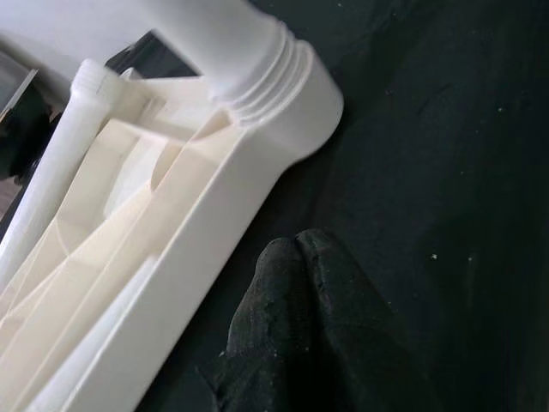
Tell me how far into the scene the surface at (205, 231) sits, measured from the camera. No need to be exact.
17 centimeters
Tell me how far into the scene the surface at (92, 302) sits, measured from the camera. No need to be exact.
20 centimeters
Tell me how far into the scene the surface at (340, 193) sits, measured from the camera. No need to be exact.
18 centimeters
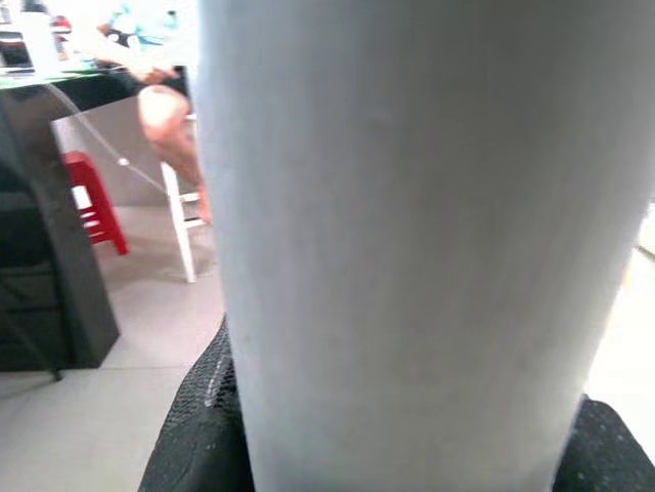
Tell me how far into the scene the surface at (572, 35) sits, measured from the camera. No need to be exact.
4 centimeters
Tell me how far into the scene the surface at (420, 321) sits, measured from the camera. No need to be exact.
5 centimeters
Tell me how far into the scene the surface at (313, 97) sits, measured from the camera. No need to be exact.
4 centimeters
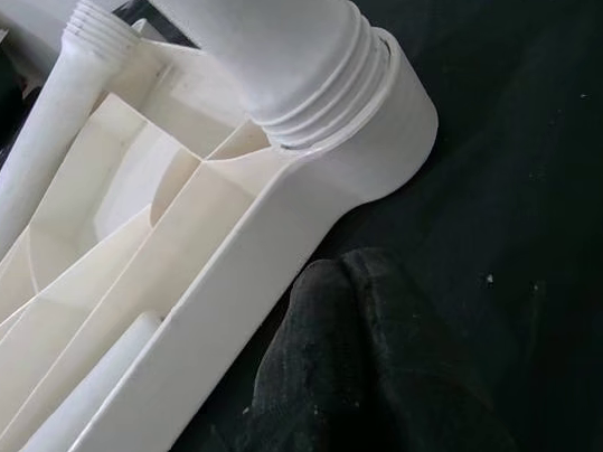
Tell me how far into the scene the surface at (166, 286) sits, measured from the camera. No need to be exact.
21 centimeters
Tell me how far into the scene the surface at (457, 264) sits, measured from the camera. No need to be exact.
16 centimeters
Tell me how far into the scene the surface at (412, 349) sits, measured from the camera. No need to be exact.
6 centimeters
